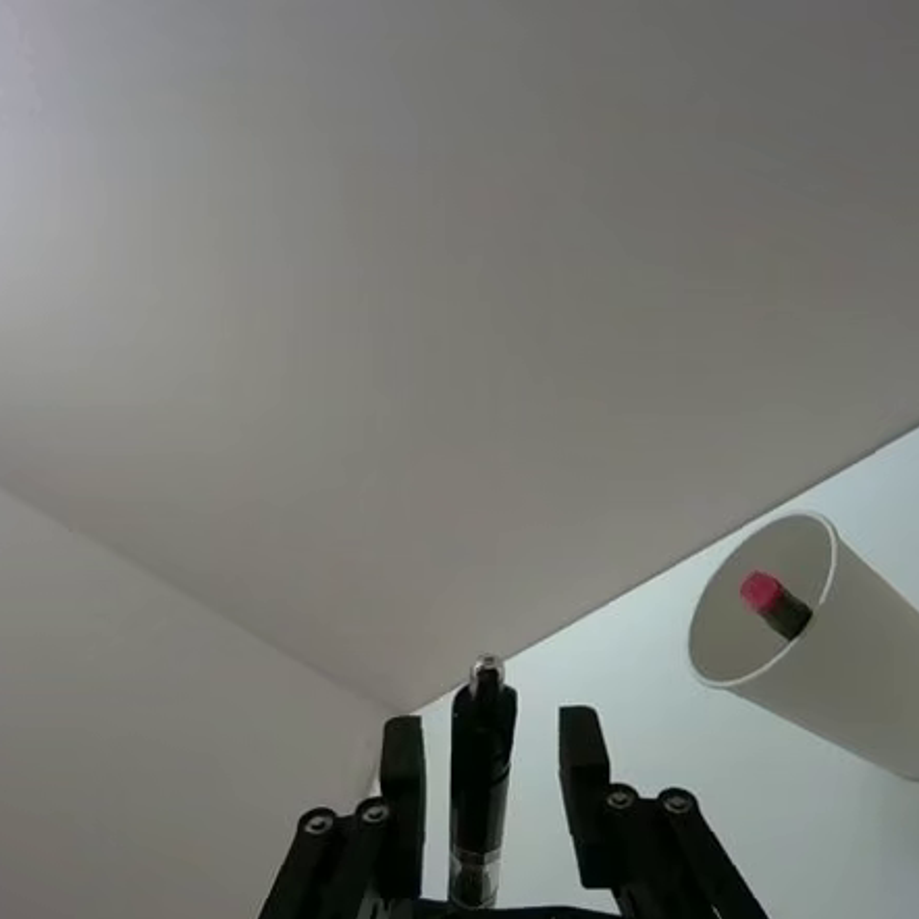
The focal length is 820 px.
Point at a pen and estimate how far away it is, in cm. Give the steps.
Location: (481, 791)
Endpoints: (451, 781), (507, 783)
Size in pixels = sqrt((507 - 451)^2 + (783 - 781)^2) = 56 px
Real size: about 1.1 cm
Depth = focal length * real size / size in pixels = 820 * 1.1 / 56 = 16.1 cm
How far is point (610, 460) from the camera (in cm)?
62.3
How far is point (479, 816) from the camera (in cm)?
16.4
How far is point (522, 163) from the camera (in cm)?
46.0
